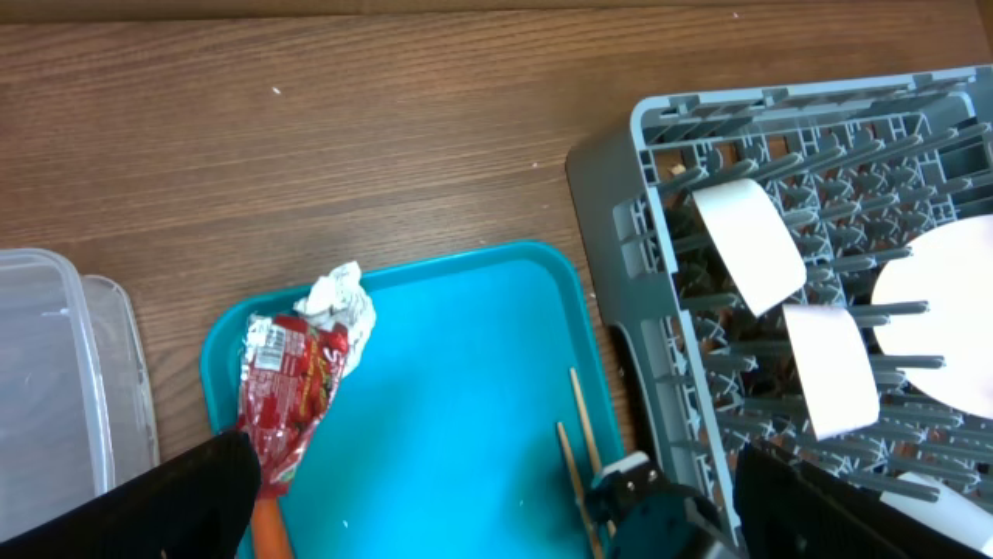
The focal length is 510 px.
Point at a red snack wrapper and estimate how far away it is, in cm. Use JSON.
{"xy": [295, 357], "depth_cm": 35.3}
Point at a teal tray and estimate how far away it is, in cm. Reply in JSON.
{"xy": [432, 479], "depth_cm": 40.0}
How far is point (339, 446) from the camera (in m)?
0.384
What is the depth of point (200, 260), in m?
0.376
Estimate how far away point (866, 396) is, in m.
0.421
